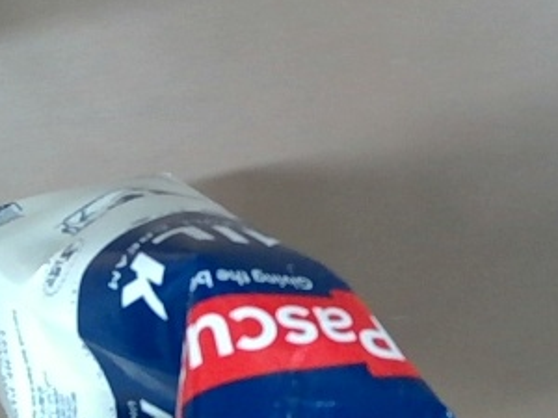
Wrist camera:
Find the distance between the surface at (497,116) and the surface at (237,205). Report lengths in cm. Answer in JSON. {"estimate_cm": 13.9}
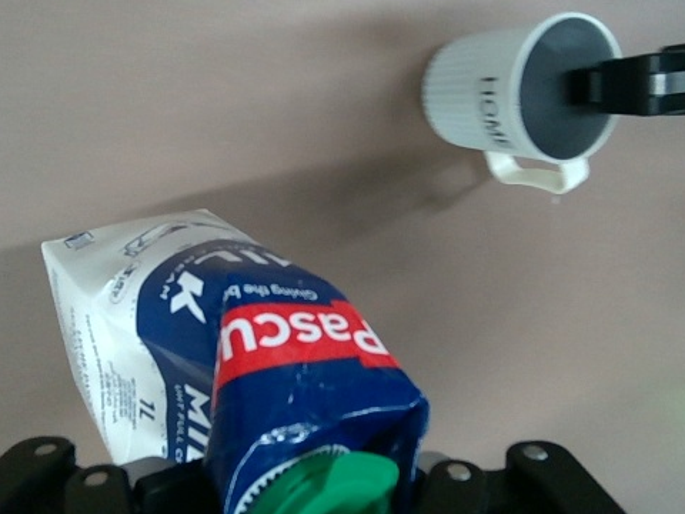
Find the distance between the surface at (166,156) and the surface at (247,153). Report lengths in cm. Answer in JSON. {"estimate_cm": 4.8}
